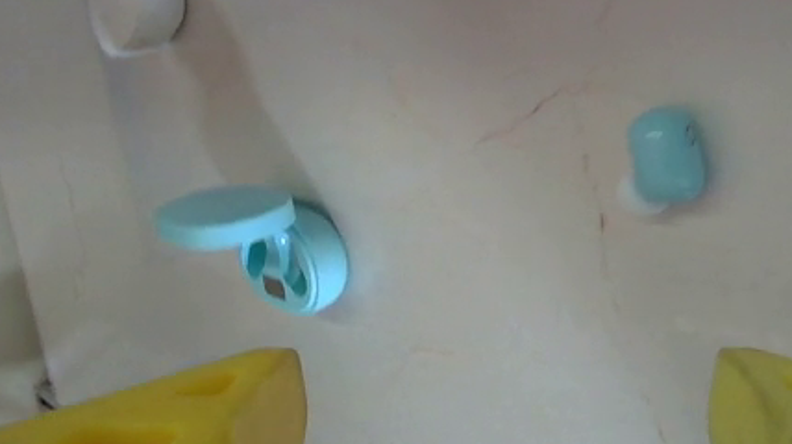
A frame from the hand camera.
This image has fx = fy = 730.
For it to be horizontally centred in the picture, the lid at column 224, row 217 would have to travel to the right.
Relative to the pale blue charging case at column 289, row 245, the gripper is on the right.
